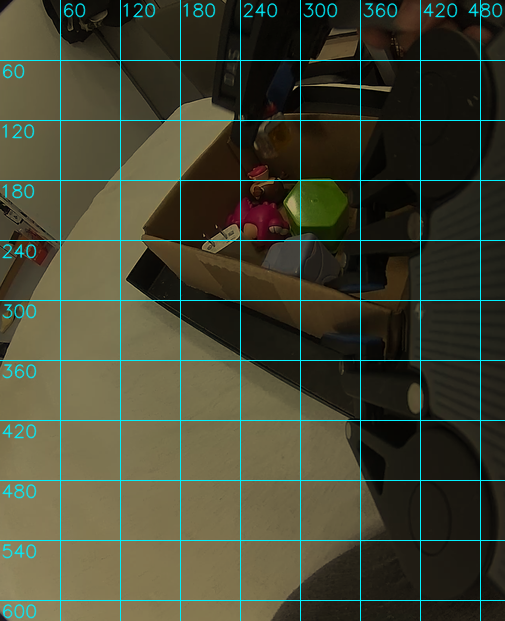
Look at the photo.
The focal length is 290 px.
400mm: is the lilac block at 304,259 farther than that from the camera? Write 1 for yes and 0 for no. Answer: 0
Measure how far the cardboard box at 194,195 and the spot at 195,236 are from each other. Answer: Somewhere around 37mm.
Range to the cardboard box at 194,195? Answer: The cardboard box at 194,195 sits about 239mm away.
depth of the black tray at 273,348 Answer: 237mm.
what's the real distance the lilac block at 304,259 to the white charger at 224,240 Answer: It's about 85mm.
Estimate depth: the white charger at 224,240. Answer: About 238mm.
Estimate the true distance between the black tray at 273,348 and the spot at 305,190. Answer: roughly 129mm
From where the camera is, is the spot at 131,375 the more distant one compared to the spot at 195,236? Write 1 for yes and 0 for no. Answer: 1
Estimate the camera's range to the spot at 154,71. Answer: Maybe 989mm.
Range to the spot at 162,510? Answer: I'd estimate 213mm.
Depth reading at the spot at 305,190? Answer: Maybe 213mm.
